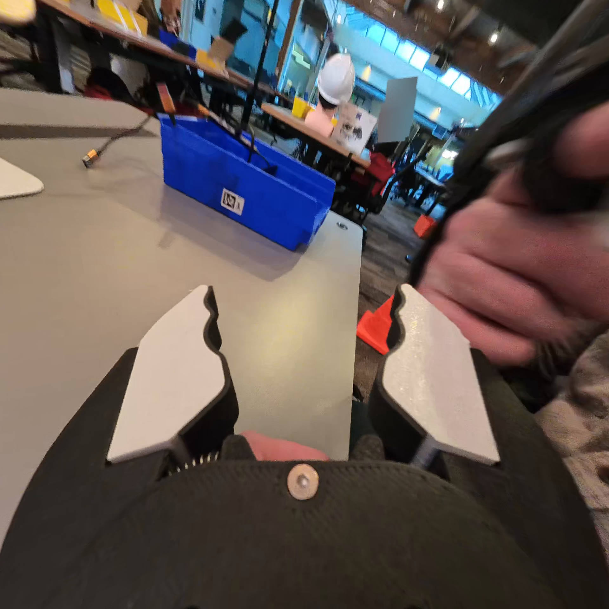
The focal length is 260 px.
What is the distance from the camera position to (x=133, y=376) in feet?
0.25

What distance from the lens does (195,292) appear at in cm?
11.4

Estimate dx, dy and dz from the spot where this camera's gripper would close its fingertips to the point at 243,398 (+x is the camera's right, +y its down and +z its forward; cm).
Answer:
(-5.5, 9.5, 8.6)

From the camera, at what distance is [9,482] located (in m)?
0.14

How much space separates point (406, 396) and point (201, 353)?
0.207 ft

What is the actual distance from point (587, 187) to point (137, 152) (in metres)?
0.66

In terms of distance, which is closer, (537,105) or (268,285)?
(537,105)

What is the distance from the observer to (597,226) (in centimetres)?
9.0

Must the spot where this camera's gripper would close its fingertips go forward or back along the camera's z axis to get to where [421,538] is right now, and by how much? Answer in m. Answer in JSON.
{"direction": "back", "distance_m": 0.101}

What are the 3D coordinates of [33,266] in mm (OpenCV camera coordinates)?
(-254, -36, 239)

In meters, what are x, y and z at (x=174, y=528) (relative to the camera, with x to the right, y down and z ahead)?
(-0.022, 0.038, 0.043)

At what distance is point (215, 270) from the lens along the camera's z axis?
0.34 meters

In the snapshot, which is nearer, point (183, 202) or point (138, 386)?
point (138, 386)

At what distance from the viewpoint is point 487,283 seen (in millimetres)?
120

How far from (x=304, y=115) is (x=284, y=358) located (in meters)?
2.30

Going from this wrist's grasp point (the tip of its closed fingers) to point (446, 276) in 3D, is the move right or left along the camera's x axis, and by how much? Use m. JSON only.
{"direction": "right", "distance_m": 0.074}

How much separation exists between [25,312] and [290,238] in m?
0.34

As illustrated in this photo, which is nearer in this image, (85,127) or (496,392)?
(496,392)

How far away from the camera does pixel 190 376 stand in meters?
0.07

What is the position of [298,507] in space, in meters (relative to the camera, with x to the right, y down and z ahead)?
(-0.001, 0.036, 0.046)

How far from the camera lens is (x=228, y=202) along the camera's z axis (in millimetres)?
449

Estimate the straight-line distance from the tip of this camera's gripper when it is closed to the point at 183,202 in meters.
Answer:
0.40

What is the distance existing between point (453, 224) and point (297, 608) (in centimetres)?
15.6

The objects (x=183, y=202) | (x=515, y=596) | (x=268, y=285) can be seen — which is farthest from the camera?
(x=183, y=202)

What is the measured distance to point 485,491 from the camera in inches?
2.00

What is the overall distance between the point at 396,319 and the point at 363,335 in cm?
147.3

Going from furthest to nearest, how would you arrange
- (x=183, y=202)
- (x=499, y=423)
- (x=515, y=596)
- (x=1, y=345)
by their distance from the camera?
1. (x=183, y=202)
2. (x=1, y=345)
3. (x=499, y=423)
4. (x=515, y=596)
